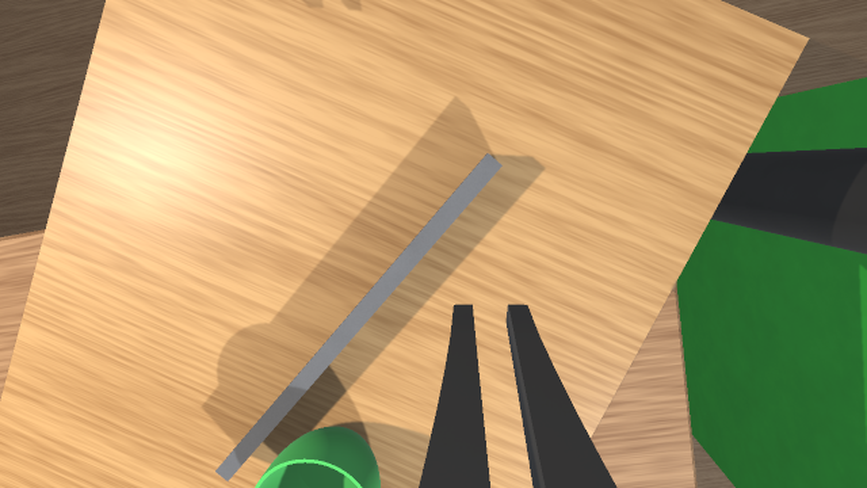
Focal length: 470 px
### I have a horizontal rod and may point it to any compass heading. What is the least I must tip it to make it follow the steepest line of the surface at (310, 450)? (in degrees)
88 deg

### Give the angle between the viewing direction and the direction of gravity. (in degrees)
11 deg

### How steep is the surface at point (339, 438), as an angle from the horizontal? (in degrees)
79 deg

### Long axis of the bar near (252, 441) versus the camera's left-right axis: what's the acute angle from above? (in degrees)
50 deg

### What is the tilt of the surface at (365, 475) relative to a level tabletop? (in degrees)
88 deg

